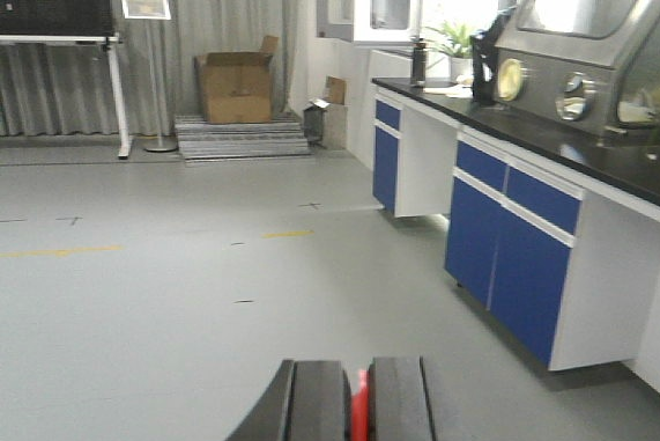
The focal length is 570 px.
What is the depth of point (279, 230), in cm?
297.1
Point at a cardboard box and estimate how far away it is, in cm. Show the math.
Position in the image: (239, 103)
Edges: (237, 52), (239, 121)
Span in pixels = √((239 - 237)² + (121 - 52)²) = 69 px
True span ≈ 51.6 cm
Distance from the camera = focal length × true span / span in pixels = 570 × 51.6 / 69 = 426.3 cm
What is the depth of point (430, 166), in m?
2.92
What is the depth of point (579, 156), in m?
1.57
